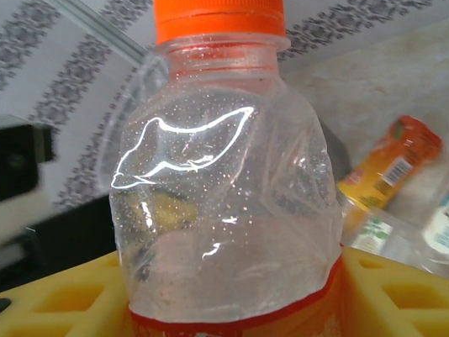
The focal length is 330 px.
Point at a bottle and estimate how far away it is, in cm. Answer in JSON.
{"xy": [227, 215], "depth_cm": 5.9}
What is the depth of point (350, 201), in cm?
40.1
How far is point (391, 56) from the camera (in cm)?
55.4
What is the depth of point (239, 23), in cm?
6.8
